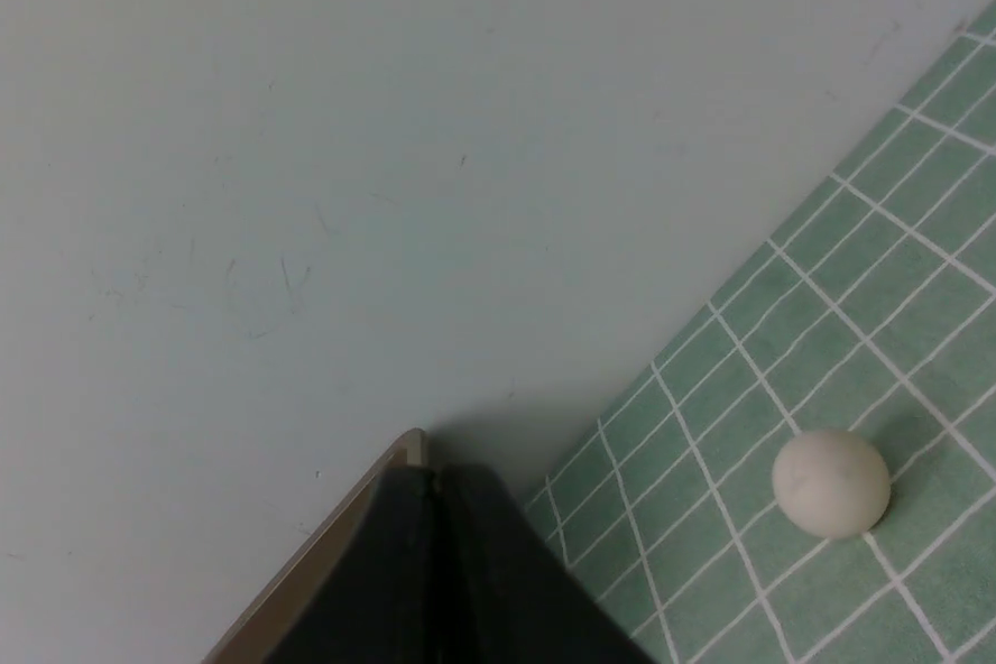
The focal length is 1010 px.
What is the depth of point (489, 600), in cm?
8.4
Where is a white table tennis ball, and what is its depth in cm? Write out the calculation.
Pixel: (829, 469)
Edges: (831, 430), (831, 537)
Size in pixels = 537 - 430 = 107 px
Actual size: about 4.0 cm
Depth = focal length * actual size / size in pixels = 1010 * 4.0 / 107 = 37.8 cm
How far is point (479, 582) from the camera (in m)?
0.088
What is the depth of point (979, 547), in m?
0.335
